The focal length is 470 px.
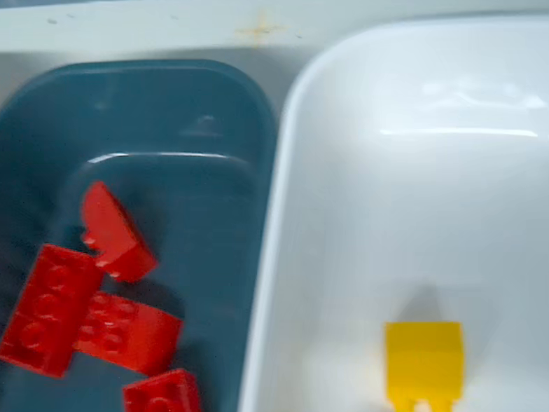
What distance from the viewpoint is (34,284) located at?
25.9 cm

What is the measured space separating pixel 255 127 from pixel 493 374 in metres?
0.166

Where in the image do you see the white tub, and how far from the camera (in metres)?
[508, 44], 0.236 metres

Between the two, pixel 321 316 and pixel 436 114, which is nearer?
pixel 321 316

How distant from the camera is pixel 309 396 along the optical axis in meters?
0.228

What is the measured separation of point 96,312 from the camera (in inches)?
9.69

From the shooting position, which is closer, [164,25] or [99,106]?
[99,106]

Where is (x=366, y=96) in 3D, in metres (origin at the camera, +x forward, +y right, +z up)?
(0.263, 0.048, 0.052)

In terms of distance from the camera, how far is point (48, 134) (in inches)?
11.11

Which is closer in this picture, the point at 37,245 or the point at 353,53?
the point at 353,53

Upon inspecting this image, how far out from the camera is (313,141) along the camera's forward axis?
0.246 metres

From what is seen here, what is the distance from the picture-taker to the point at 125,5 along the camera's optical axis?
1.253ft

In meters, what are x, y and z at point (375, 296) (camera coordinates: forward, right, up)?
(0.247, 0.052, -0.045)

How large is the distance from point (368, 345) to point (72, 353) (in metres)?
0.166

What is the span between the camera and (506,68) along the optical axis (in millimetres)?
245

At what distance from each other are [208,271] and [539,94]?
19.1 cm

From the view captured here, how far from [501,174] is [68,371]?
25.9cm

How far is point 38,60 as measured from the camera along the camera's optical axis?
0.374 m
